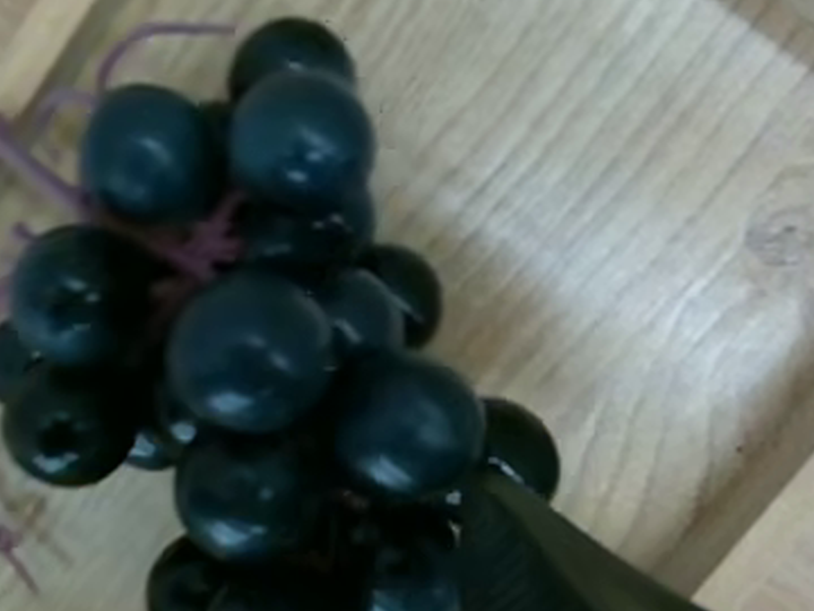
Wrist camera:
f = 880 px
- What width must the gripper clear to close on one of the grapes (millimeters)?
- About 21 mm across.
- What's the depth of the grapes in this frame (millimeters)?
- That's 111 mm.
